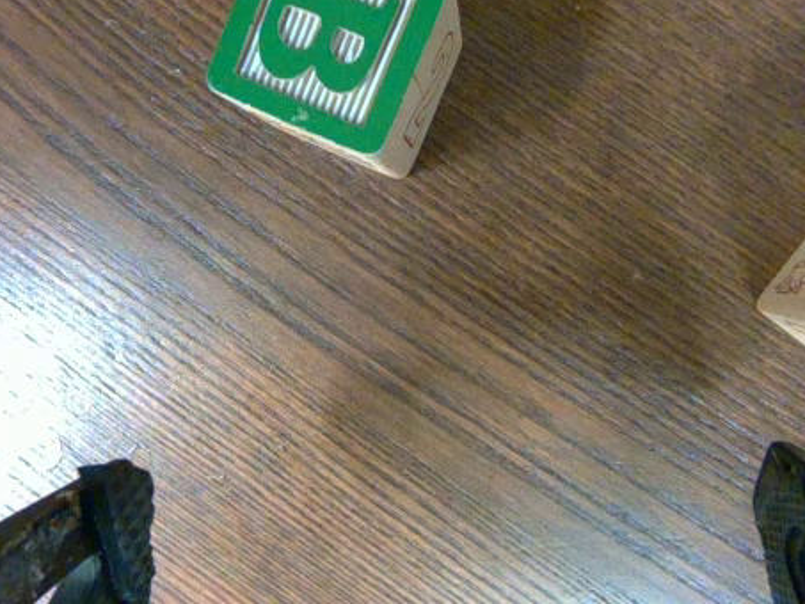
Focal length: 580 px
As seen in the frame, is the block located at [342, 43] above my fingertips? yes
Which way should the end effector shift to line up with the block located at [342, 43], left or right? left
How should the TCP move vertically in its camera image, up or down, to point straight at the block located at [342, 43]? up
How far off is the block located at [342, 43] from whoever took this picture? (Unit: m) 0.086
